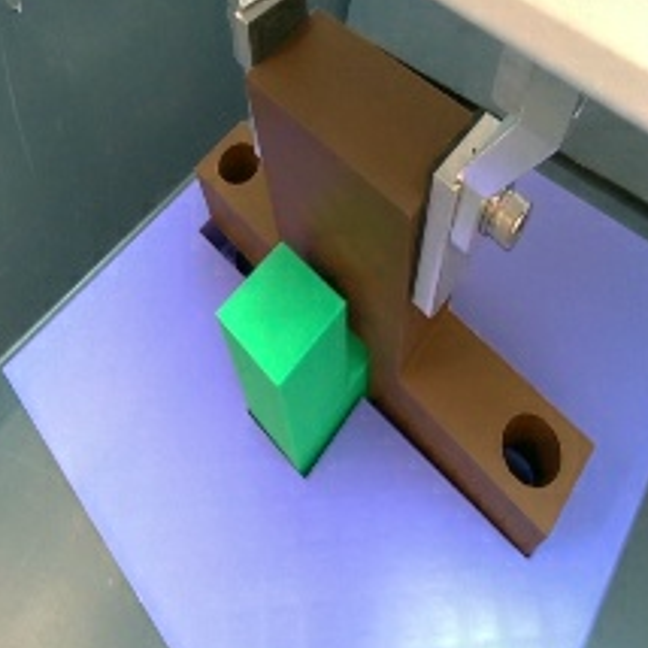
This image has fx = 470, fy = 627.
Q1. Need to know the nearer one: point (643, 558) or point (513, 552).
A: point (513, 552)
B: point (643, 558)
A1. A

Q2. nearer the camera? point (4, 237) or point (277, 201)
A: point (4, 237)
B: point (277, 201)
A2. B

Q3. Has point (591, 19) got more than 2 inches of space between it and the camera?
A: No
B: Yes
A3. B

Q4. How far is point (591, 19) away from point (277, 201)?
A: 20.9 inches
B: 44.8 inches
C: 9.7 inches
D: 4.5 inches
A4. D

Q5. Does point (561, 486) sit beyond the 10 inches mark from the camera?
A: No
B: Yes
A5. A

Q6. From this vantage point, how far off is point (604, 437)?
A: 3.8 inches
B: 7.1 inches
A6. B

